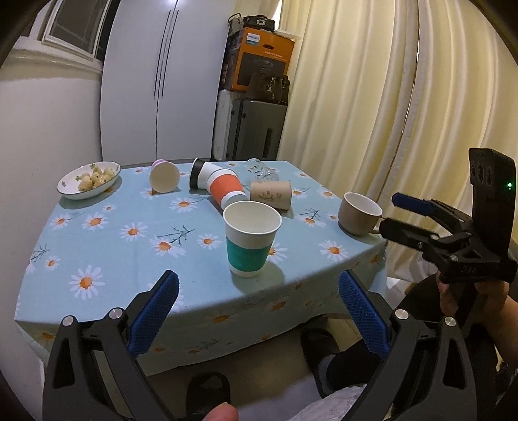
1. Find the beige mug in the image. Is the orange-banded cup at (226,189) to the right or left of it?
Left.
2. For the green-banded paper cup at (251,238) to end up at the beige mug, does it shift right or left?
Right.
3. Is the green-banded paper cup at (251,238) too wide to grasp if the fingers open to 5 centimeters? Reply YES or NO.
YES.
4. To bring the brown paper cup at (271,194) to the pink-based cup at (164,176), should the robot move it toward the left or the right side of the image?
Left.
